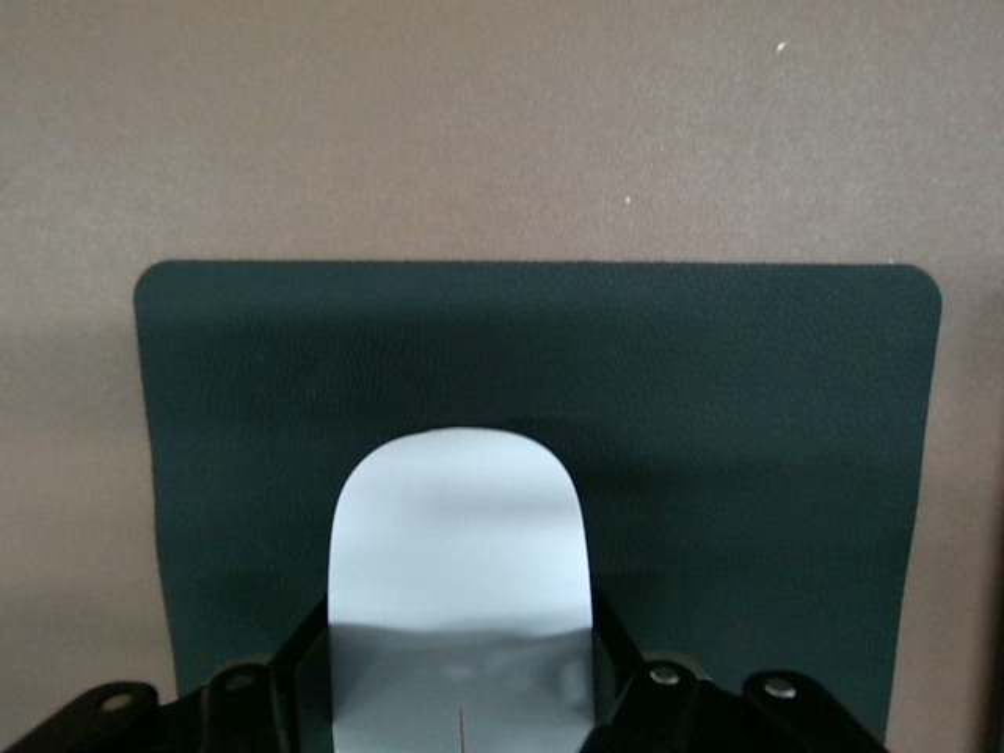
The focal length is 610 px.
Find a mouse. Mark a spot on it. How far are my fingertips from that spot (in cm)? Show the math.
Where the fingertips would meet: at (468, 613), depth ~ 16.4 cm
Mouse: at (458, 535), depth ~ 14.1 cm
Forward = object depth - fingertip depth = 14.1 - 16.4 = -2.3 cm
Right of the fingertips ~ -0.1 cm
Down from the fingertips ~ -2.7 cm
Straight-line distance = sqrt(forward**2 + right**2 + down**2) = sqrt((-2.3)**2 + (-0.1)**2 + (-2.7)**2) = 3.5 cm
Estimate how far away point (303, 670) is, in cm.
12.3
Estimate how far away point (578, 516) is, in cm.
14.3
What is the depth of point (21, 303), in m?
0.162
